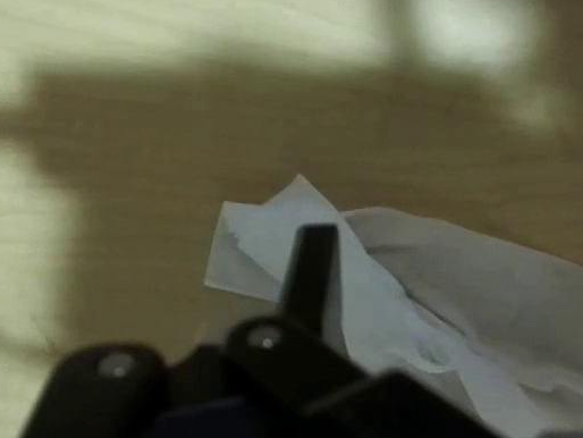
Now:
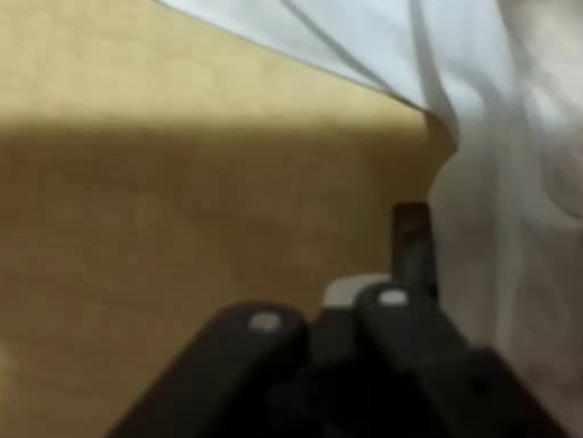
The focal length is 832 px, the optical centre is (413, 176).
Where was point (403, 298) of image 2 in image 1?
on the gripper
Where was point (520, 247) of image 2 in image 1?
hidden
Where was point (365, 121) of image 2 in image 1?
hidden
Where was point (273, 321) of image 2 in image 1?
on the gripper
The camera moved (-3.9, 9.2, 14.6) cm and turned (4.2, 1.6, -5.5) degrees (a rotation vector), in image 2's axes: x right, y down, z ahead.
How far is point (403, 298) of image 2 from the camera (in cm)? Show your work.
Same point in image 1: it moves with the camera, so can't triangulate
Depth by eye ≈ 12.4 cm
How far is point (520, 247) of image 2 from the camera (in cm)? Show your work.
Same point in image 1: hidden, so can't triangulate
Depth by eye ≈ 17.2 cm
